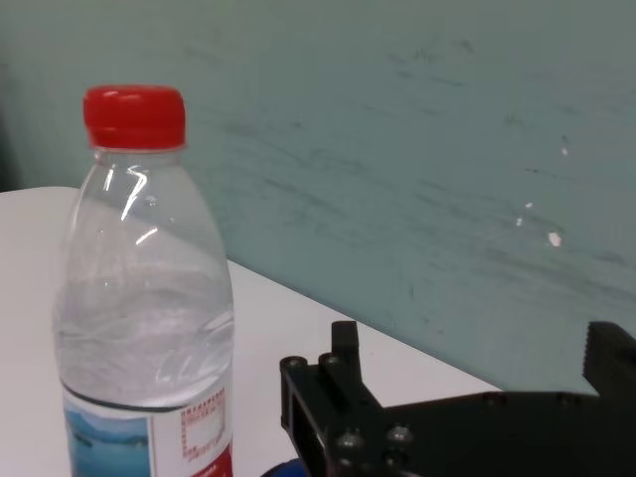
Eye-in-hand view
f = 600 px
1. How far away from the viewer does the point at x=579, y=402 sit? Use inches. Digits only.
4.8
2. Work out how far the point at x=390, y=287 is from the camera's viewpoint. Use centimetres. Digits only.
51.5
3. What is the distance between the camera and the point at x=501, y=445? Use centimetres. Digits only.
10.7
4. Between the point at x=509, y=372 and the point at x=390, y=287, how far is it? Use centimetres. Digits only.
11.9
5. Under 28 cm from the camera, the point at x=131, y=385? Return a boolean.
true
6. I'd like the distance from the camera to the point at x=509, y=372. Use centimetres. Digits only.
45.2
